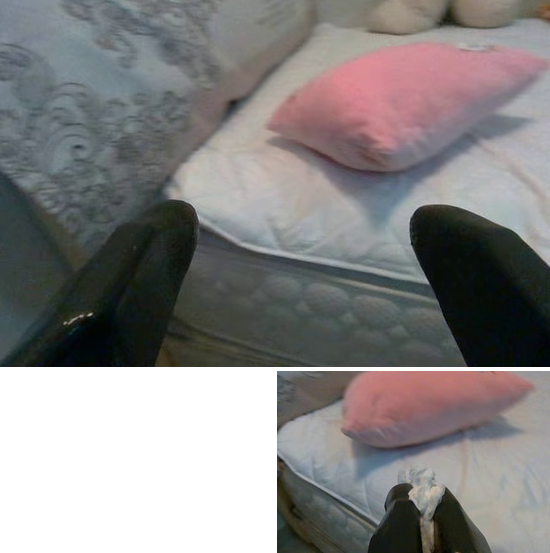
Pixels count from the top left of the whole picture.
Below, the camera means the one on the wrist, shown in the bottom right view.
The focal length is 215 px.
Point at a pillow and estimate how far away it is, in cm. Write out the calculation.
Pixel: (432, 397)
Edge pixels: (343, 413), (532, 383)
Span in pixels = √((532 − 343)² + (413 − 383)²) = 191 px
Real span ≈ 38.5 cm
Distance = focal length × real span ÷ span in pixels = 215 × 38.5 ÷ 191 = 43.3 cm
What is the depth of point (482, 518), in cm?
36.7
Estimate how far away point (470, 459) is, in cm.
46.0
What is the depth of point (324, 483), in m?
0.513
